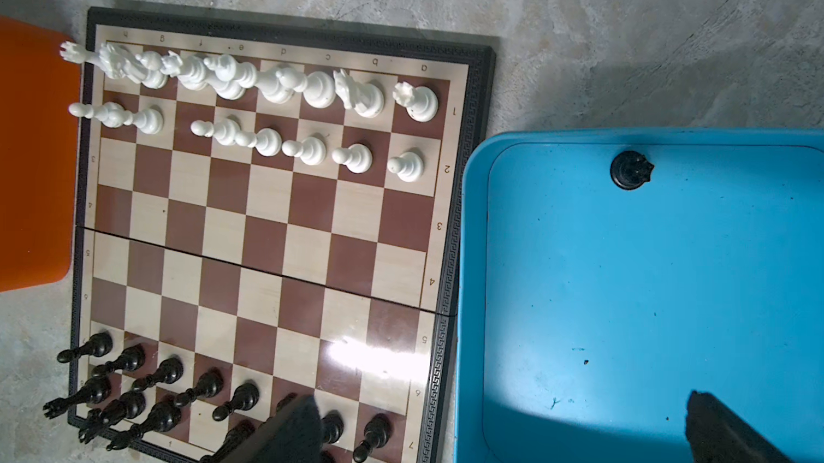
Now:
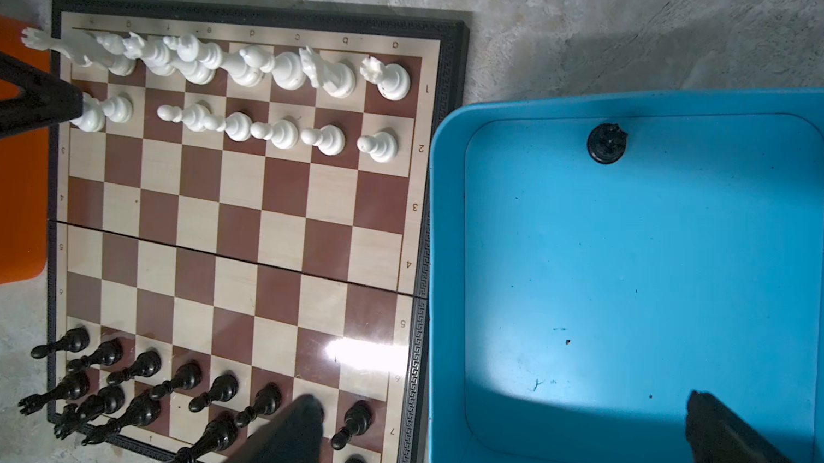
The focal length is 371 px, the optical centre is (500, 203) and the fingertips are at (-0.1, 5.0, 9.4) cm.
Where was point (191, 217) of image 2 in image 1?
[217, 228]
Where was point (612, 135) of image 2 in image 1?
[640, 166]
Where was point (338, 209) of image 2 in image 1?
[363, 226]
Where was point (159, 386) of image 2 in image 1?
[183, 394]
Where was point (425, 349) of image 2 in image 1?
[448, 366]
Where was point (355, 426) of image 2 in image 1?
[375, 439]
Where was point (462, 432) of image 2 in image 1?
[479, 448]
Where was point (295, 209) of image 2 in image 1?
[320, 224]
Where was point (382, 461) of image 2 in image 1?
out of view
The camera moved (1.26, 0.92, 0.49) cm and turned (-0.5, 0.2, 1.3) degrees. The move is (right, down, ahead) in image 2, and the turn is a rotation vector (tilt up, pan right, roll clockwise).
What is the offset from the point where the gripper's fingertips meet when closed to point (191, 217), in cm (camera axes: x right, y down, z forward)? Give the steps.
In image 1: (217, 228)
Lens distortion: small
With the camera's turn undone = (217, 228) rotated by (0.5, -0.2, -1.3) degrees = (216, 231)
Parallax in x = 216 - 191 = 25 px
Pixels from centre = 216 - 500 = -284 px
Depth = (focal length * move right - pixels from centre * move ahead) / parallax = (371 * 1.26 - (-284) * 0.49) / 25 = (467.46 - (-139.16)) / 25 = 606.62 / 25 = 24.3 cm
Right of the camera ~ -20.5 cm
Down from the camera ~ 0.8 cm
Offset = (right, down, depth) - fingertips = (-20.5, 0.8, 24.3) - (-0.1, 5.0, 9.4) = (-20.4, -4.2, 14.9) cm
Is that point where the fingertips would close? no
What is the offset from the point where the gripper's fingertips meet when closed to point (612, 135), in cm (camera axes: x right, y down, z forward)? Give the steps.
In image 1: (640, 166)
Lens distortion: small
With the camera's turn undone = (640, 166) rotated by (0.5, -0.2, -1.3) degrees = (638, 160)
Parallax in x = 638 - 612 = 26 px
Pixels from centre = 638 - 500 = 138 px
Depth = (focal length * move right - pixels from centre * move ahead) / parallax = (371 * 1.26 - 138 * 0.49) / 26 = (467.46 - 67.62) / 26 = 399.84 / 26 = 15.4 cm
Right of the camera ~ 4.6 cm
Down from the camera ~ -2.6 cm
Offset = (right, down, depth) - fingertips = (4.6, -2.6, 15.4) - (-0.1, 5.0, 9.4) = (4.7, -7.6, 6.0) cm
Is that point where the fingertips would close? no
